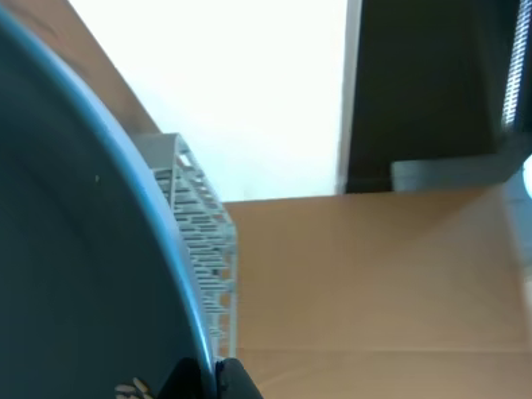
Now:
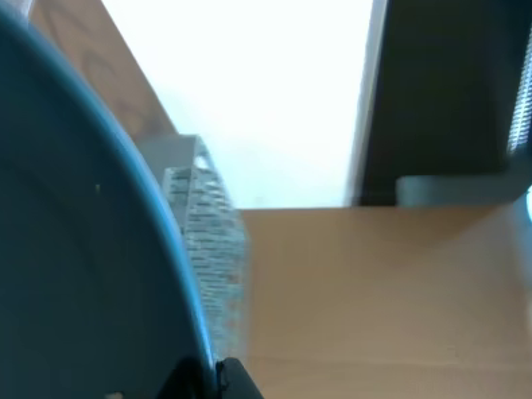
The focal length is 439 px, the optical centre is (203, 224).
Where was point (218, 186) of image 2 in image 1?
[204, 182]
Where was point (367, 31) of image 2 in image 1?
[344, 18]
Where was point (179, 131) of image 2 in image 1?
[160, 129]
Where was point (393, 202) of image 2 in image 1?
[388, 188]
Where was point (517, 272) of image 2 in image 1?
[511, 252]
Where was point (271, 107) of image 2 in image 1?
[252, 99]
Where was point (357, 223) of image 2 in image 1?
[347, 211]
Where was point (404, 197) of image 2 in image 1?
[398, 182]
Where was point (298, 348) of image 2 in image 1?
[295, 339]
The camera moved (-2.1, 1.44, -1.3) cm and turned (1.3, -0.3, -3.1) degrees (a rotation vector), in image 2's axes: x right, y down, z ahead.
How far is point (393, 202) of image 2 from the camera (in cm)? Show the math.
Same point in image 1: (388, 188)
Lens distortion: small
Without the rotation = (388, 188) rotated by (-1.3, 0.3, 3.1) degrees = (392, 208)
Parallax in y = 208 - 202 = 6 px, too small to triangulate
Estimated depth ≈ 128.6 cm
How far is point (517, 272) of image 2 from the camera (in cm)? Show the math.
Same point in image 1: (511, 252)
Lens distortion: small
Without the rotation = (511, 252) rotated by (-1.3, 0.3, 3.1) degrees = (513, 279)
Parallax in y = 279 - 272 = 7 px, too small to triangulate
Estimated depth ≈ 113.5 cm
